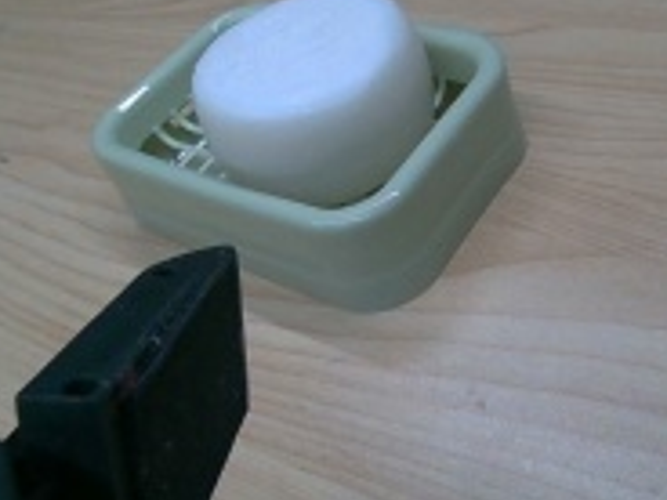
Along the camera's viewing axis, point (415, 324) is 208mm out.
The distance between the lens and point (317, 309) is 223mm.
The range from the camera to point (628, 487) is 160mm.
